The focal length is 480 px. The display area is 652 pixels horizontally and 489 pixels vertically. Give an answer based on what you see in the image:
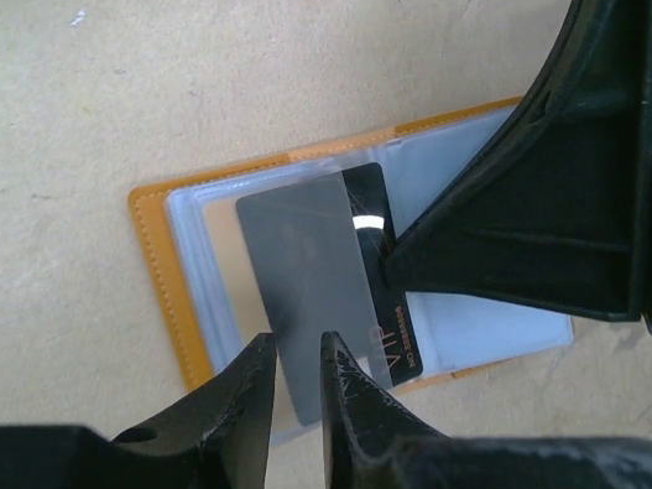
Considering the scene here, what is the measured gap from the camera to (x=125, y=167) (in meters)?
0.166

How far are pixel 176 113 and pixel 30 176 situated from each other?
5.2 cm

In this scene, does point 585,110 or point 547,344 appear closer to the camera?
point 585,110

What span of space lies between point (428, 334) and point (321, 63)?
111 mm

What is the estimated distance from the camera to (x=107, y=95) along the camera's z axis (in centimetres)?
16.4

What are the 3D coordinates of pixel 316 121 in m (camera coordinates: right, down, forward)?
(-0.004, -0.046, 0.183)

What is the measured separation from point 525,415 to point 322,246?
123 mm

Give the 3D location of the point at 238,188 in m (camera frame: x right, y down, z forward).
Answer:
(-0.031, -0.020, 0.171)

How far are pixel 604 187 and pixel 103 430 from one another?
176 millimetres

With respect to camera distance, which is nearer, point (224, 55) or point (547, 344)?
point (224, 55)

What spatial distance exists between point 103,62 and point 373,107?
97 millimetres

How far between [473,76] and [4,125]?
0.173m

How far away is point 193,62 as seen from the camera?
0.560 feet

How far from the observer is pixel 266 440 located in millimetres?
118

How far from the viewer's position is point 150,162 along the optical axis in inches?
6.61

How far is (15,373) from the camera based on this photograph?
158 mm

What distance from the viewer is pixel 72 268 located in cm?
16.2

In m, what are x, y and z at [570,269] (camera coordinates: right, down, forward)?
(0.072, 0.007, 0.141)

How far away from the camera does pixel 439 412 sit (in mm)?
200

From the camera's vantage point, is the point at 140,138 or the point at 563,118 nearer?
the point at 563,118

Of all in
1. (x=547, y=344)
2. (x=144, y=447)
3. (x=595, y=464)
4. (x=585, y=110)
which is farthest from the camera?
(x=547, y=344)

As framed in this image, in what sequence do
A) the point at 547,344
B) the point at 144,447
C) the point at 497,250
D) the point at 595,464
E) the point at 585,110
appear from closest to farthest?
the point at 595,464 < the point at 144,447 < the point at 585,110 < the point at 497,250 < the point at 547,344

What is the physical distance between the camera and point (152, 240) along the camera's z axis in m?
0.168
